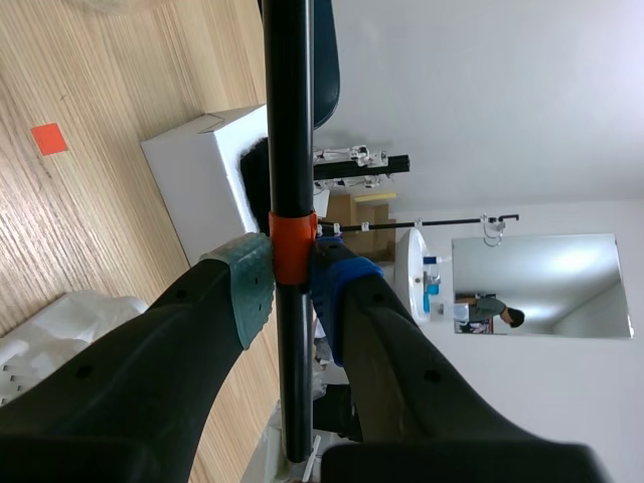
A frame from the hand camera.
<question>Give me the depth of pixel 138,208. (in meters)</question>
<answer>0.34 m</answer>
<question>Give me the range from the camera to pixel 125,282. (in meters)</question>
<answer>0.32 m</answer>
<question>Which object, pixel 477,146 or pixel 624,221, has more distance to the camera?</question>
<answer>pixel 624,221</answer>
<question>depth from camera for pixel 286,380
(in meters)</question>
<answer>0.14 m</answer>
<question>whether pixel 446,288 is farther from the viewer than pixel 389,100</question>
<answer>yes</answer>
<question>How far is pixel 624,221 to pixel 125,282? (in meters)</question>
<answer>2.70 m</answer>
<question>Estimate, in the real 3D scene, the distance from pixel 446,288 to pixel 286,380. (in meters)</question>
<answer>2.43 m</answer>
